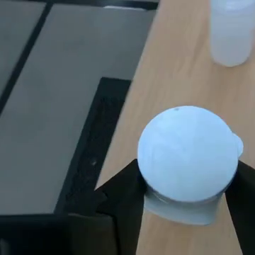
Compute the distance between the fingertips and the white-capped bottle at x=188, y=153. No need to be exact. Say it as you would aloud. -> one inch
